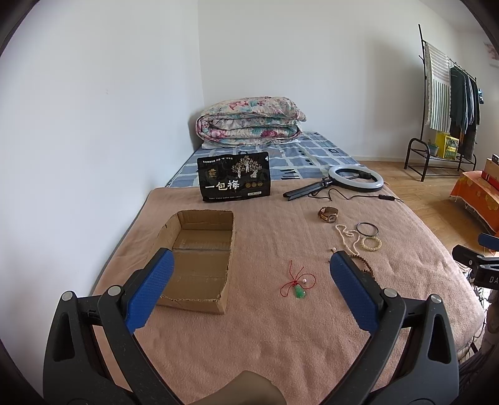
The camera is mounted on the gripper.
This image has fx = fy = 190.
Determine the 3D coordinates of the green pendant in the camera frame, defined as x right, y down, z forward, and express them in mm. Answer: (97, 187, 331)
